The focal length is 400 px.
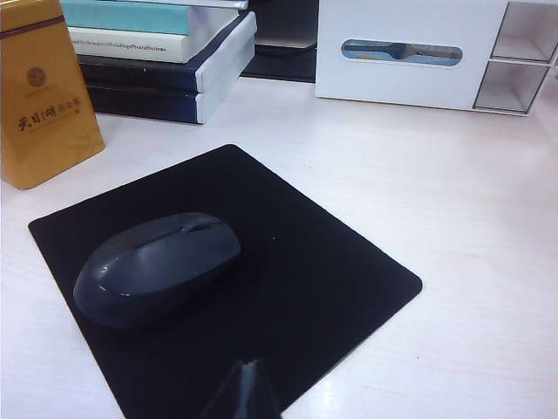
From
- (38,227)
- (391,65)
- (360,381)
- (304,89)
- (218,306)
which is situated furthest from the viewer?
(304,89)

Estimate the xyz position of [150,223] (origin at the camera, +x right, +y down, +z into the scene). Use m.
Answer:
(-0.085, 0.010, 0.253)

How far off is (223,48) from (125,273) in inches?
12.50

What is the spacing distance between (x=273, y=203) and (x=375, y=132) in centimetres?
15.5

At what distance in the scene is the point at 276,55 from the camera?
1.824 feet

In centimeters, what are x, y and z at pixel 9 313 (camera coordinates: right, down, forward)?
(-16.3, 6.2, 23.5)

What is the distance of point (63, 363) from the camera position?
212 millimetres

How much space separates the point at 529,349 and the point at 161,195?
0.27m

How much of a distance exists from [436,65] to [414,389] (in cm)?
33.0

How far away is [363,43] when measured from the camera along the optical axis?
41.5cm

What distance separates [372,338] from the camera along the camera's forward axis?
226mm

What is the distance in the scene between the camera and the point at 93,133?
355 mm

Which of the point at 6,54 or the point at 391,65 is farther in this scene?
the point at 391,65

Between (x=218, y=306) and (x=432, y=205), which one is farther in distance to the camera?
(x=432, y=205)

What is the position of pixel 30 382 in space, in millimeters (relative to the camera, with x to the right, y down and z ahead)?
(-130, 90, 204)

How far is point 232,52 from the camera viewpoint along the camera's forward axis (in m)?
0.47

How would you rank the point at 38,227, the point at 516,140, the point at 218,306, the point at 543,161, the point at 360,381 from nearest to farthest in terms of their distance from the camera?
the point at 360,381, the point at 218,306, the point at 38,227, the point at 543,161, the point at 516,140

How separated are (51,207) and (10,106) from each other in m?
0.08

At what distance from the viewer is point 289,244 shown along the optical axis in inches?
10.97

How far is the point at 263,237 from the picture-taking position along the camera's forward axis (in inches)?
11.16

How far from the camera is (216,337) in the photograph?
0.22m

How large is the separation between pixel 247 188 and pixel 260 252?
74 millimetres

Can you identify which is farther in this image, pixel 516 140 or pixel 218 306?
pixel 516 140
